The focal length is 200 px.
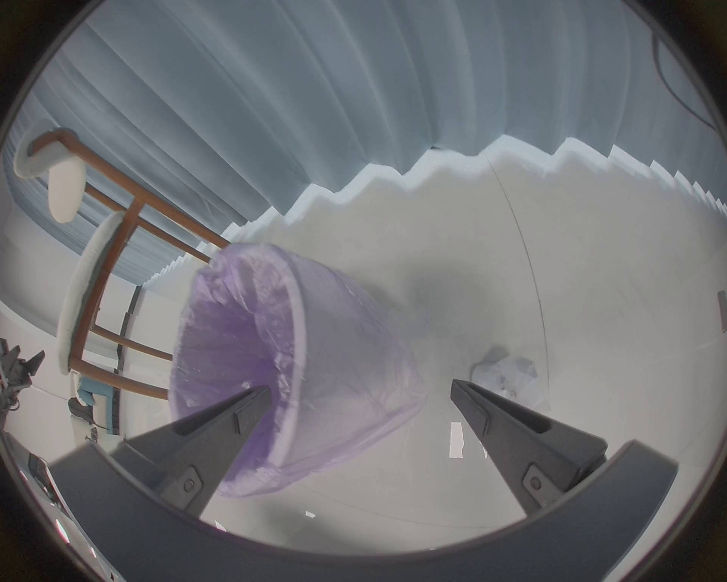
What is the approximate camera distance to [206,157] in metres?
0.41

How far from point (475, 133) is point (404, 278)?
368 mm

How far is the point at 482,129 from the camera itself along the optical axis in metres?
0.31

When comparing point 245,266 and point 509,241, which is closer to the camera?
point 245,266

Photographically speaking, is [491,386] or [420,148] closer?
[491,386]

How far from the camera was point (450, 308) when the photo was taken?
0.32 m

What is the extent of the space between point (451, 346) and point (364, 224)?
321 millimetres

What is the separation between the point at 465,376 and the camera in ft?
0.88

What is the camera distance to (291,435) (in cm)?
8.7

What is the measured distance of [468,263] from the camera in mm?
331

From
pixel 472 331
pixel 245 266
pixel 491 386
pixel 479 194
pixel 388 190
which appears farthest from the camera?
pixel 388 190

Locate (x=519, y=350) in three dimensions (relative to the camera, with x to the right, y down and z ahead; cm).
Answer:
(24.4, 9.1, 24.8)

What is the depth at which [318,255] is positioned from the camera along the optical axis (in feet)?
1.57

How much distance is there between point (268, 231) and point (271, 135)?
320mm

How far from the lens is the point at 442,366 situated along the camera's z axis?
0.943 feet

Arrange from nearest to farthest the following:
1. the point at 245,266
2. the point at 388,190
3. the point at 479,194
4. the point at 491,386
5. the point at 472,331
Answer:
1. the point at 245,266
2. the point at 491,386
3. the point at 472,331
4. the point at 479,194
5. the point at 388,190

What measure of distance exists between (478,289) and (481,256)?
0.07m

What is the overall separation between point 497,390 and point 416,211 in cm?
36.7

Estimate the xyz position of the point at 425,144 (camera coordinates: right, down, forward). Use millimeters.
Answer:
(162, -373, 413)

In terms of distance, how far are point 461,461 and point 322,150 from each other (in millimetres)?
679

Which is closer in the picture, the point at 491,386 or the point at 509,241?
the point at 491,386

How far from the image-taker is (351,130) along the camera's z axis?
0.40m

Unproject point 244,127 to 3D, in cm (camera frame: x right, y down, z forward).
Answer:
(-29.8, -41.3, 35.6)
